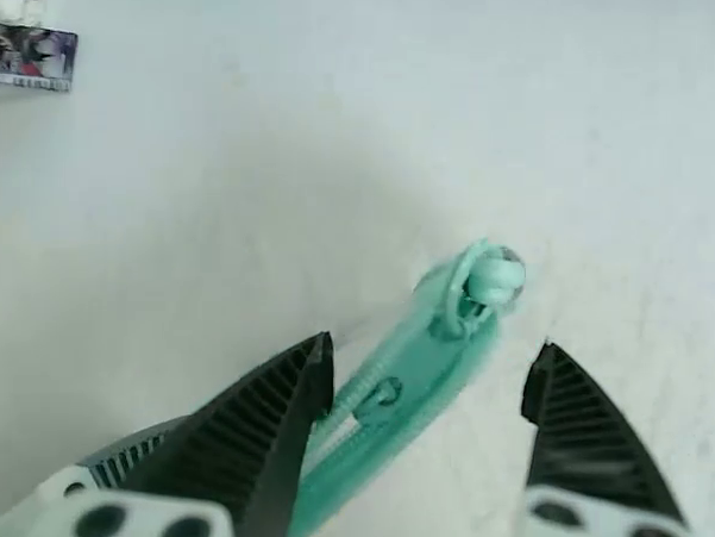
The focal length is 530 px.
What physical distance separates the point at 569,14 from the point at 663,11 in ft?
0.18

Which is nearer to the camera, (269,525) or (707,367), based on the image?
(269,525)

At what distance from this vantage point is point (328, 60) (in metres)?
0.37

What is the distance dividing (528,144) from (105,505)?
0.31 metres

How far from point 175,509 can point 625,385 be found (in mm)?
278

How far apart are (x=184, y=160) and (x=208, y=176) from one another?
22 mm

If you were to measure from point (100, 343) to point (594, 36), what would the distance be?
1.225 ft

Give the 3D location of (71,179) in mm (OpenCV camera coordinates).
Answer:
(-202, -63, 385)

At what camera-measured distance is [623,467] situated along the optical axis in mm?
87

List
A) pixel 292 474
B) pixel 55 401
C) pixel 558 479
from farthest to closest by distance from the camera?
1. pixel 55 401
2. pixel 292 474
3. pixel 558 479

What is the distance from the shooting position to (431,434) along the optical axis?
307mm

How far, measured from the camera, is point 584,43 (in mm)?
336

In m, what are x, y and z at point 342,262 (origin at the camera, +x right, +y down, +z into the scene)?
(-0.010, -0.004, 0.338)

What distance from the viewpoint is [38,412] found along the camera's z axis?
1.164 ft

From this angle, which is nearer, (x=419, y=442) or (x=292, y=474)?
(x=292, y=474)

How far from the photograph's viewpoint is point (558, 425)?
0.327 ft

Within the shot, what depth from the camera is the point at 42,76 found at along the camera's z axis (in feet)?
1.30

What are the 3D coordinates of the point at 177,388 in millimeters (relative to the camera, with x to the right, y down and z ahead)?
(-113, 76, 341)

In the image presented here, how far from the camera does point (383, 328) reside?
0.33 metres

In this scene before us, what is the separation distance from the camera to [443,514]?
0.30 meters

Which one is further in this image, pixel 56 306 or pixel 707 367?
pixel 56 306

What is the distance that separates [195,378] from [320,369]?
23.7 centimetres

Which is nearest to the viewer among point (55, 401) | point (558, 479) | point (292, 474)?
point (558, 479)
